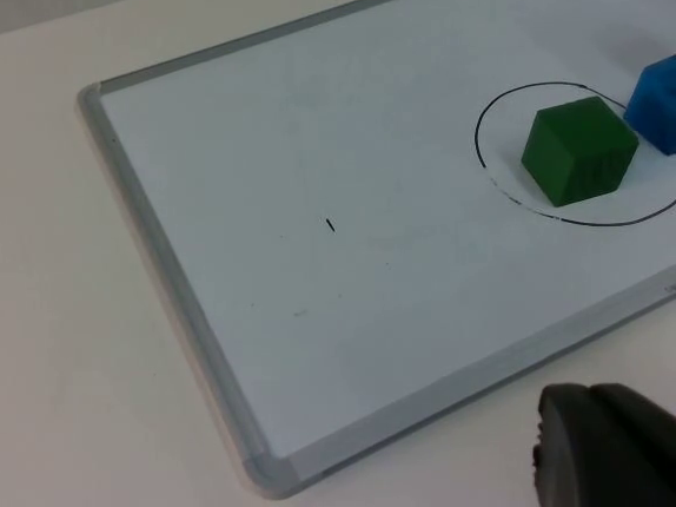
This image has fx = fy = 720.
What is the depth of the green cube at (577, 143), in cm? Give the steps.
Physical size ~ 6.6 cm
Opposite edges: (567, 104), (592, 196)
Apparent size = sqrt((592 - 567)**2 + (196 - 104)**2) = 95 px
Distance from the camera = focal length * physical size / apparent size = 720 * 6.6 / 95 = 50.0 cm
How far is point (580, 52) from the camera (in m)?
0.62
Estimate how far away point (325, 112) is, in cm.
58.8
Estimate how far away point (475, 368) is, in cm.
43.1
